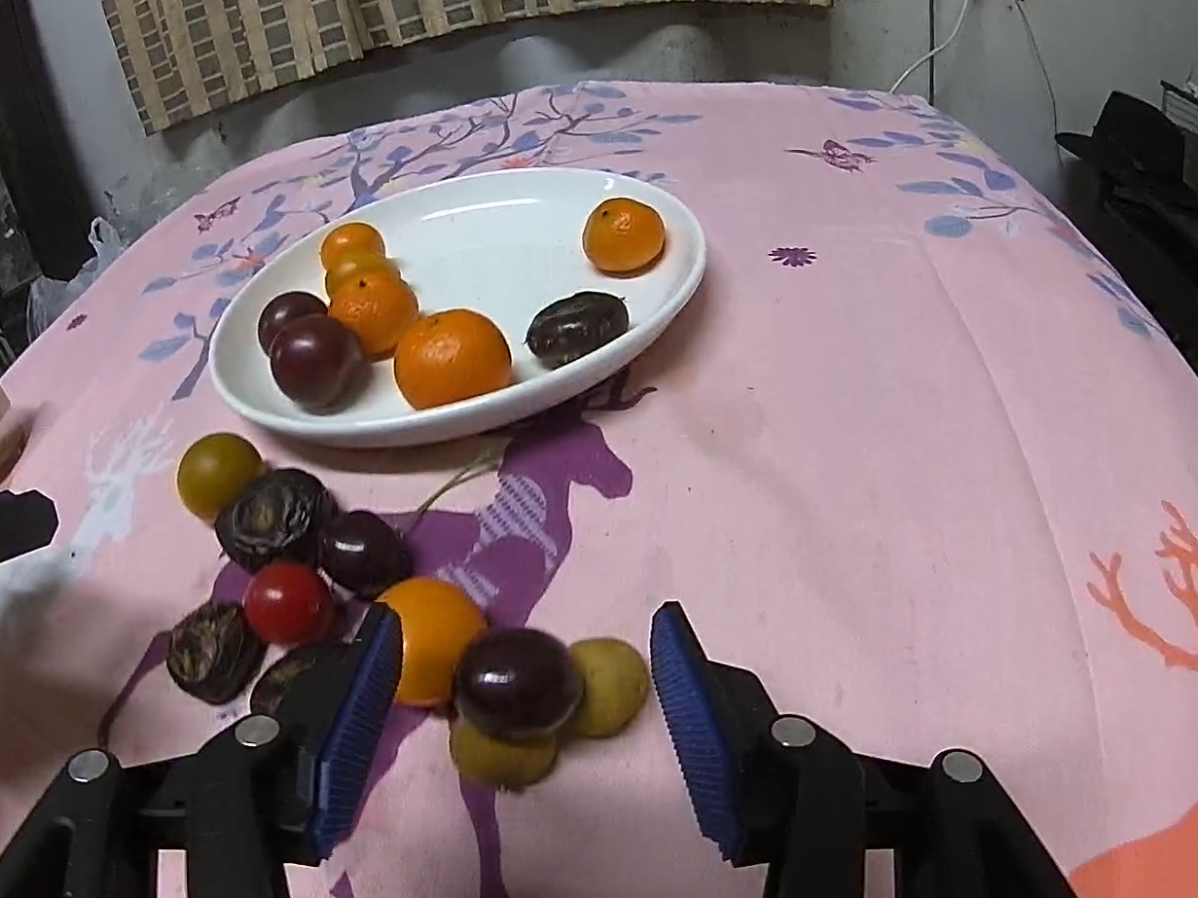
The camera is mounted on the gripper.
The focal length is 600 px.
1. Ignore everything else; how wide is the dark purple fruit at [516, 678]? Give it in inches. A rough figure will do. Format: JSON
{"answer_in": 1}
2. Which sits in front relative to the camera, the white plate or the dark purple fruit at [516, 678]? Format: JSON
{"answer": "dark purple fruit"}
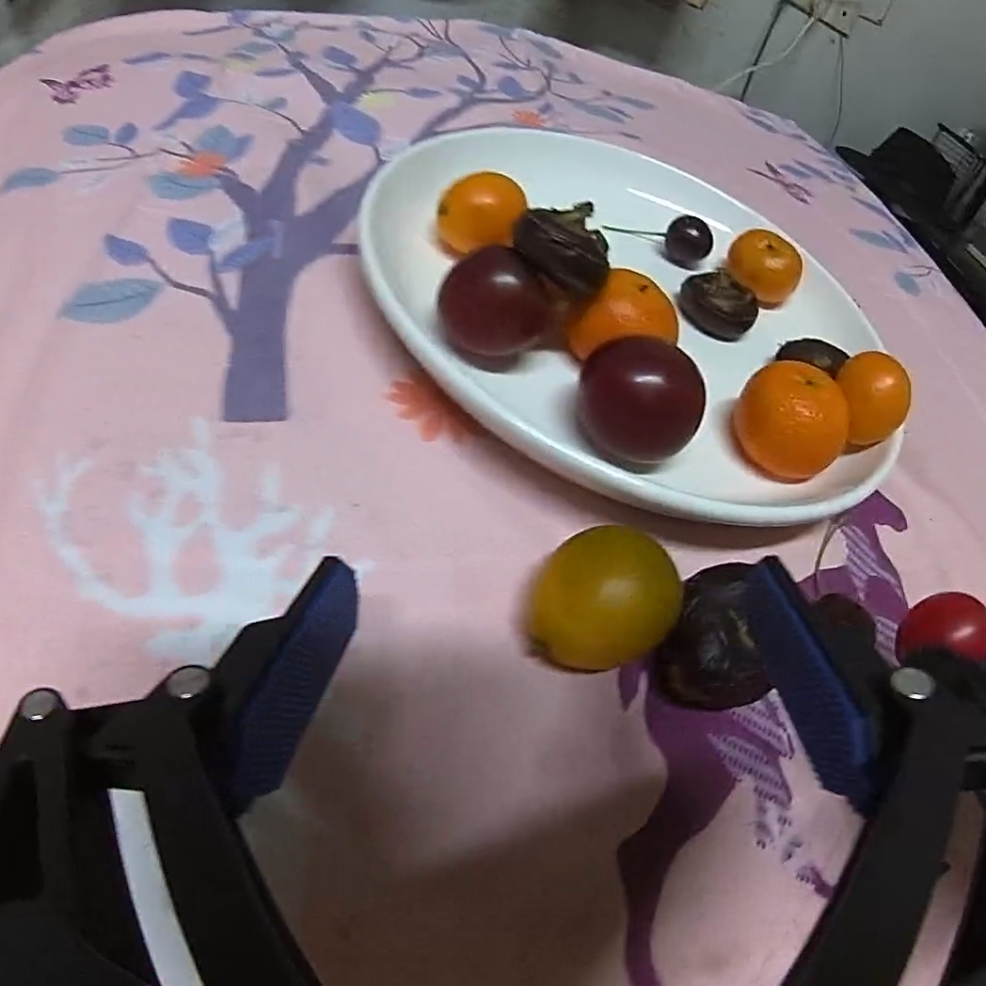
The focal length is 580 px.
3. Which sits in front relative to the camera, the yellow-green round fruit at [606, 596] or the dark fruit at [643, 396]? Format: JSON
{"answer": "yellow-green round fruit"}
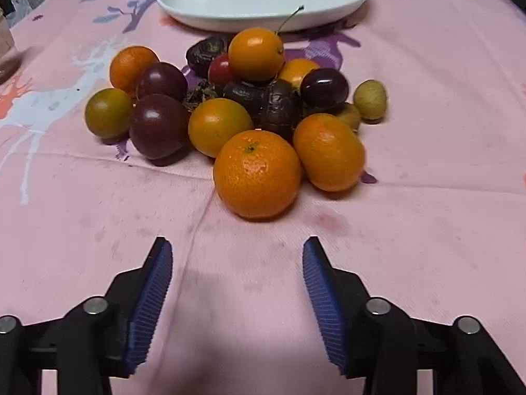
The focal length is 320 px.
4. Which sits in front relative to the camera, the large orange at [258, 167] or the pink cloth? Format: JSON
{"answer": "pink cloth"}
